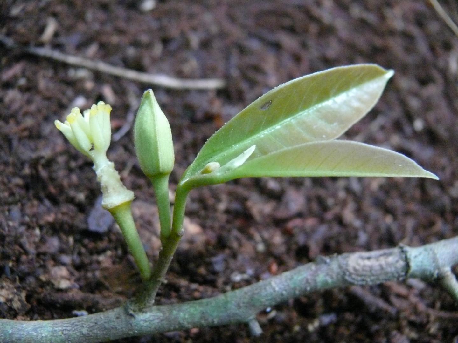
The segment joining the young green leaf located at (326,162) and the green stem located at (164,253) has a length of 3.3 cm.
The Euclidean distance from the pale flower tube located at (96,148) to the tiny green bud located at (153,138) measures 1.2 cm.
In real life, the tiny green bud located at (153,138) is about 1.5 cm long.
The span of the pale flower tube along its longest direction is 1.8 cm.
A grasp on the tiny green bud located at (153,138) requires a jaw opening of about 0.6 cm.
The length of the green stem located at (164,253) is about 2.3 cm.
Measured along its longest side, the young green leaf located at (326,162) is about 3.8 cm.
